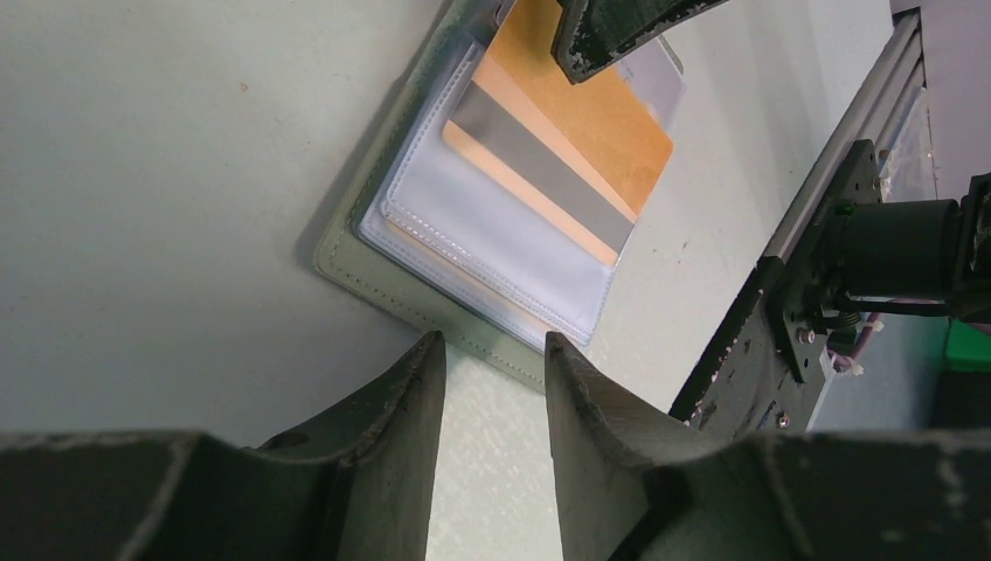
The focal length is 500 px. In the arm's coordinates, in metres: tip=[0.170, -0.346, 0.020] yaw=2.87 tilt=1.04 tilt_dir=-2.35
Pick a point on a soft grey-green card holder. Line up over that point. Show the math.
Soft grey-green card holder: pixel (352, 263)
Where the gripper would land: (470, 338)
Gap right in the picture ≈ -0.038 m
Gap up in the picture ≈ 0.024 m
Picture right, in the arm's axes = (cos(yaw), sin(yaw)) = (cos(2.87), sin(2.87)) = (-0.963, 0.268)
Picture up, in the arm's axes = (-sin(yaw), cos(yaw)) = (-0.268, -0.963)
Move = gap right × picture right + gap up × picture up = -0.038 × (-0.963, 0.268) + 0.024 × (-0.268, -0.963) = (0.030, -0.033) m
New position = tip + move = (0.170, -0.346) + (0.030, -0.033) = (0.200, -0.379) m
Length of the move = √(0.030² + (-0.033)²) = 0.045 m
Lined up already (within 0.02 m)? 0.045 ≥ 0.02, so no
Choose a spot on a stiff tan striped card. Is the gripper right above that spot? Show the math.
Stiff tan striped card: pixel (566, 140)
Where the gripper would land: (470, 338)
Gap right in the picture ≈ 0.029 m
Gap up in the picture ≈ 0.064 m
Picture right, in the arm's axes = (cos(yaw), sin(yaw)) = (cos(2.87), sin(2.87)) = (-0.963, 0.268)
Picture up, in the arm's axes = (-sin(yaw), cos(yaw)) = (-0.268, -0.963)
Move = gap right × picture right + gap up × picture up = 0.029 × (-0.963, 0.268) + 0.064 × (-0.268, -0.963) = (-0.045, -0.054) m
New position = tip + move = (0.170, -0.346) + (-0.045, -0.054) = (0.125, -0.400) m
Length of the move = √((-0.045)² + (-0.054)²) = 0.070 m
Lined up (within 0.02 m)? 0.070 ≥ 0.02, so no
